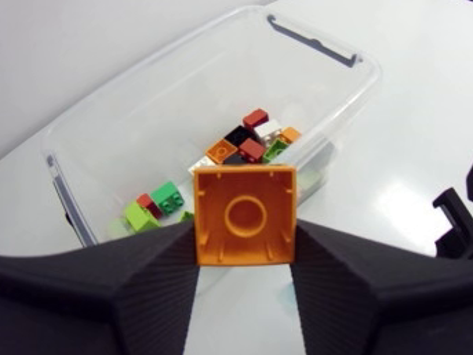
Does the orange brick seen at 244,194 have to move farther from or closer to the camera to get to the green brick seen at 139,221?
Answer: farther
Moving the green brick seen at 139,221 horizontally to reach the container seen at 255,61: right or left?
Answer: right
Is the orange brick seen at 244,194 wider than 2 cm across?
Answer: Yep.
With respect to the camera, is the container seen at 255,61 moved farther or closer when it's brought to the orange brick seen at 244,194?
Answer: closer
